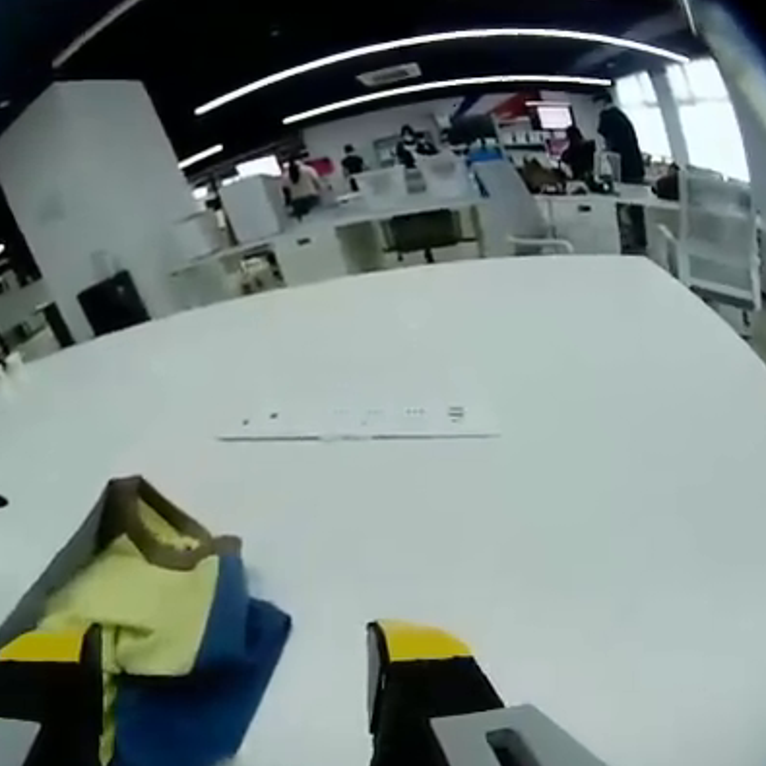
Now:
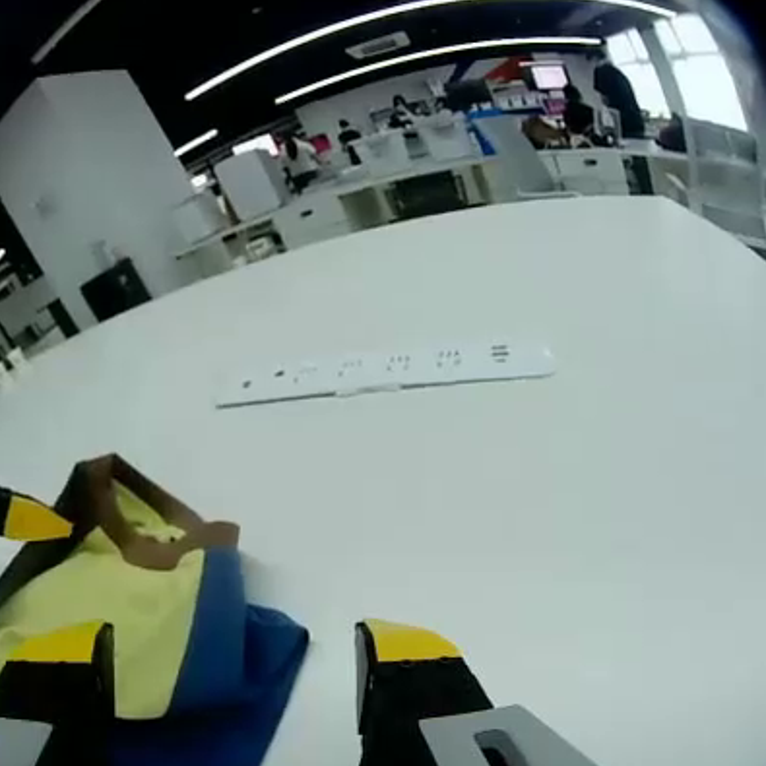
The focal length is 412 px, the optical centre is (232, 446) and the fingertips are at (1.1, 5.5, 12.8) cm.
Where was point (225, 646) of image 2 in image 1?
[234, 624]
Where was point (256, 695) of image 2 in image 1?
[253, 661]
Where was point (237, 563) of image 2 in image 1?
[242, 567]
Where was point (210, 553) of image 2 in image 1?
[222, 559]
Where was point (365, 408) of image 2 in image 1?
[357, 450]
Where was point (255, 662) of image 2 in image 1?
[253, 638]
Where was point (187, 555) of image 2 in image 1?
[204, 560]
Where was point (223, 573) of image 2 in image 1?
[233, 574]
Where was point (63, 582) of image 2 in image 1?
[99, 577]
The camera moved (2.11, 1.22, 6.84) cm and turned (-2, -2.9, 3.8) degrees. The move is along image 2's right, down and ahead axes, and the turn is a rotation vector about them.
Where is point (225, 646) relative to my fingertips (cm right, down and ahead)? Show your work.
In image 1: (234, 624)
Lens distortion: significant, but it mostly cancels in the depth
Corrected for the turn = (234, 624) rotated by (2, 2.9, -3.8) degrees = (266, 606)
Disparity in x = 266 - 225 = 41 px
Pixels from centre = 266 - 232 = 34 px
Depth = (focal length * move right - pixels from centre * move ahead) / disparity = (412 * 2.11 - 34 * 6.84) / 41 = (869.32 - 232.56) / 41 = 636.76 / 41 = 15.5 cm
Right of the camera ~ -0.3 cm
Down from the camera ~ 8.2 cm
Offset = (right, down, depth) - fingertips = (-0.3, 8.2, 15.5) - (1.1, 5.5, 12.8) = (-1.4, 2.7, 2.7) cm
Between the fingers? no
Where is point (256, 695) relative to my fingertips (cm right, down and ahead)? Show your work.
In image 1: (253, 661)
Lens distortion: too large to triangulate
Estimated depth ~ 14.6 cm
Right of the camera ~ 1.0 cm
Down from the camera ~ 10.2 cm
Offset = (right, down, depth) - fingertips = (1.0, 10.2, 14.6) - (1.1, 5.5, 12.8) = (-0.1, 4.7, 1.8) cm
Between the fingers? no
